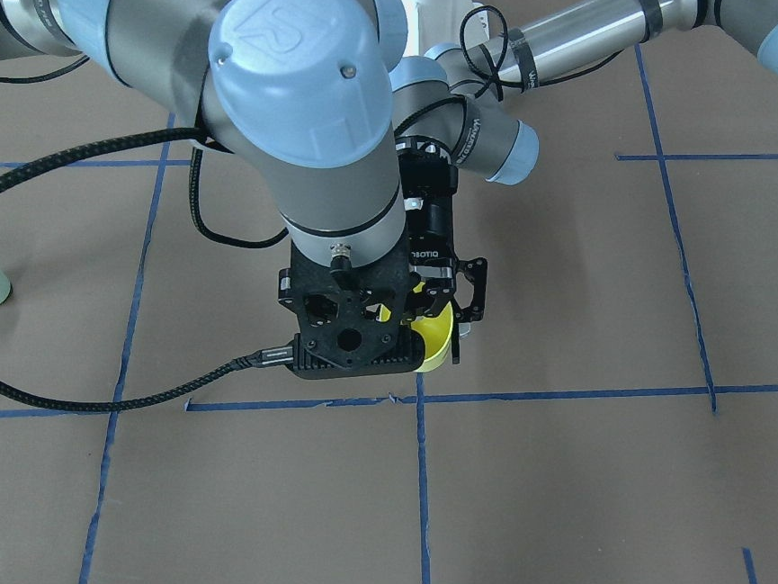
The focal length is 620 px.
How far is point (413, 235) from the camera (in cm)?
60.8
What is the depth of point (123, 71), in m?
0.326
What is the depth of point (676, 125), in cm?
105.6
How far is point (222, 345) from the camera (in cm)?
85.7
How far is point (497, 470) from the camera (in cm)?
79.7
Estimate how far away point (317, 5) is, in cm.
27.2
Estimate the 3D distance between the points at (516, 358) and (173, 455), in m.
0.466
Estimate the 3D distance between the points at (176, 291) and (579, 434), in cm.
59.6
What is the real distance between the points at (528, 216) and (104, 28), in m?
0.709
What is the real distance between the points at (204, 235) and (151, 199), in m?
0.103
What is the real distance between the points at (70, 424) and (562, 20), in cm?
81.4
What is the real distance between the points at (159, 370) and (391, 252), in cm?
58.2
